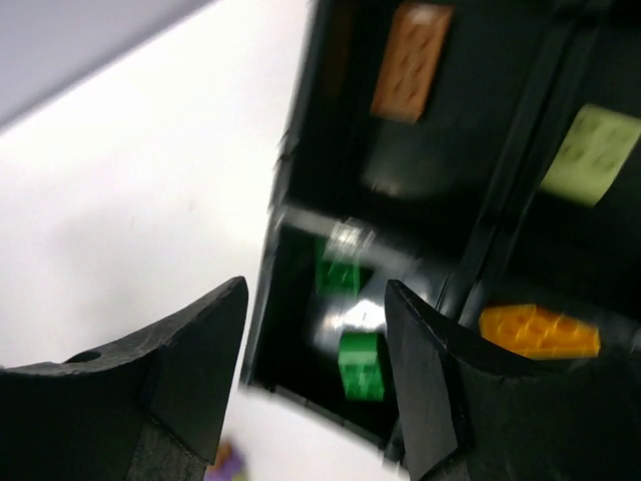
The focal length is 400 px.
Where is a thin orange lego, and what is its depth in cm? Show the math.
Pixel: (419, 24)
Opposite edges: (385, 53), (436, 67)
Span in pixels = √((436 - 385)² + (67 - 53)²) = 53 px
Physical span ≈ 3.3 cm
Depth = focal length × physical span / span in pixels = 400 × 3.3 / 53 = 24.9 cm
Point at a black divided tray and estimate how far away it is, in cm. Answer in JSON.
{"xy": [433, 200], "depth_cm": 26.6}
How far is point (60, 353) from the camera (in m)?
0.485
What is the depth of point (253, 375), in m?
0.273
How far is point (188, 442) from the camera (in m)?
0.091
